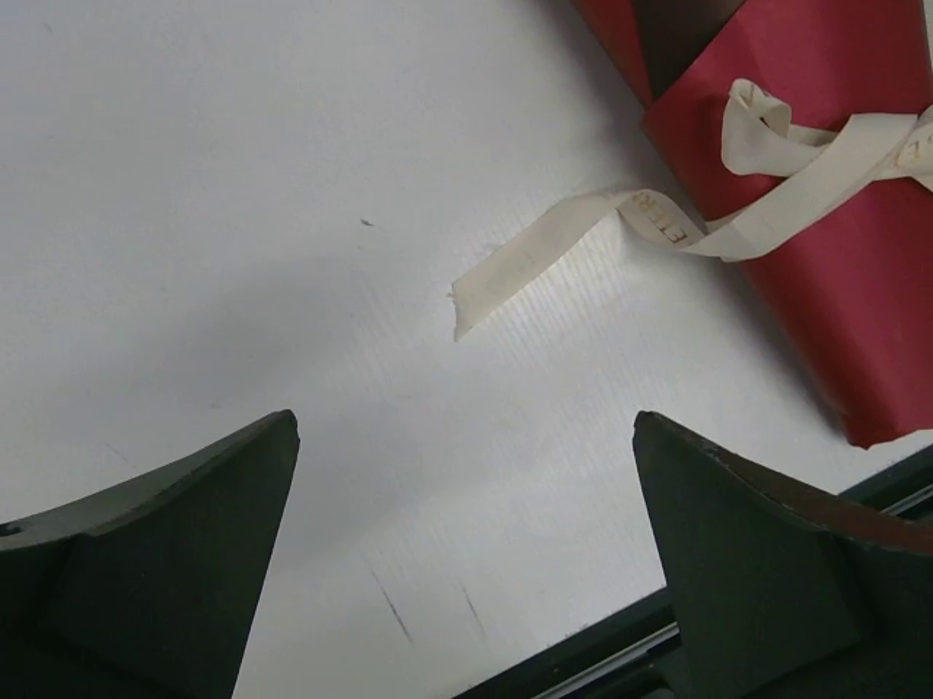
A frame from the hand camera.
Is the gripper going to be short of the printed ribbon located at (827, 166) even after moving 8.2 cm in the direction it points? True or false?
true

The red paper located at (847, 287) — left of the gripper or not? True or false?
false

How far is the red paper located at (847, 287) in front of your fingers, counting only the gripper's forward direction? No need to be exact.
around 12 cm

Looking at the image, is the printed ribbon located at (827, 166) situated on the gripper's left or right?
right

